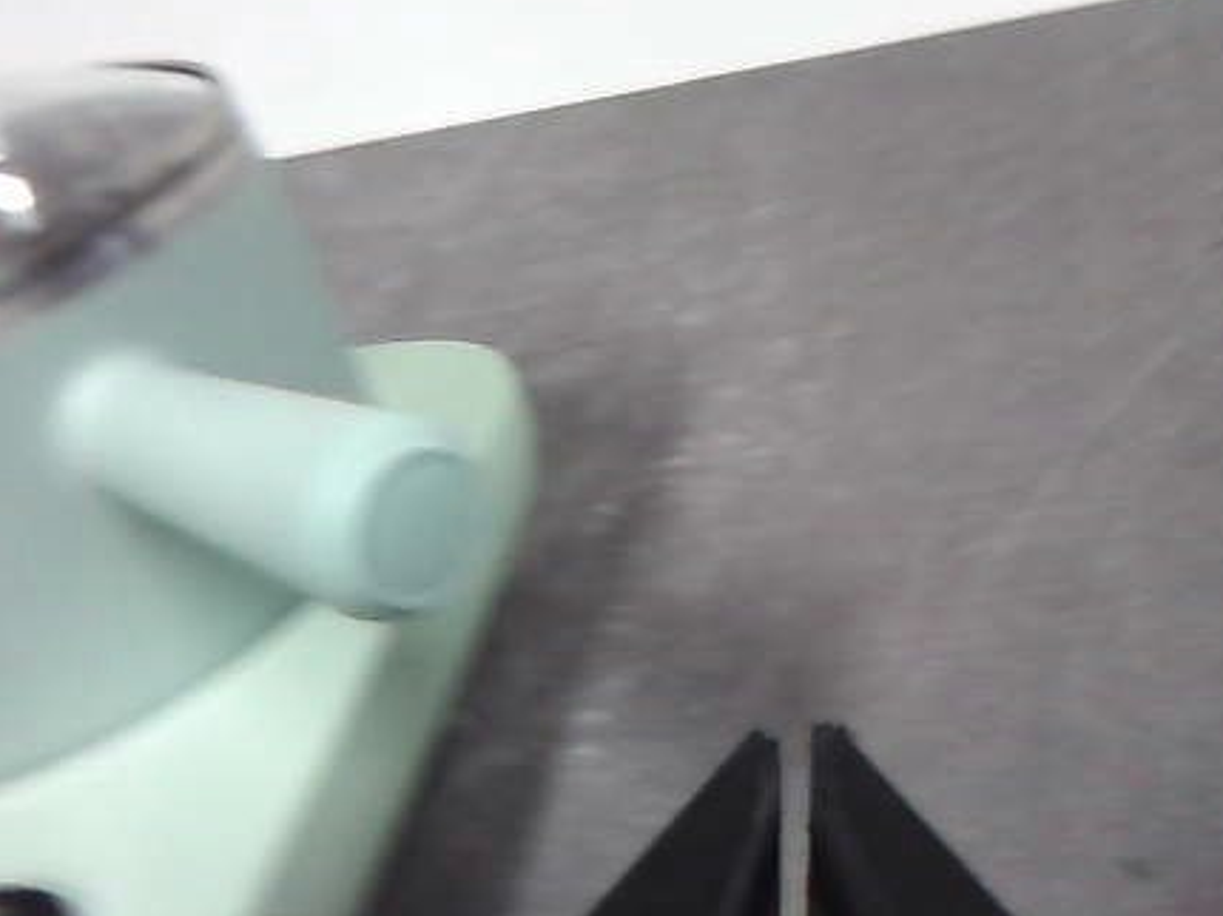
Quick check: width of the pot handle? Answer in millimetres. No need to be exact. 28
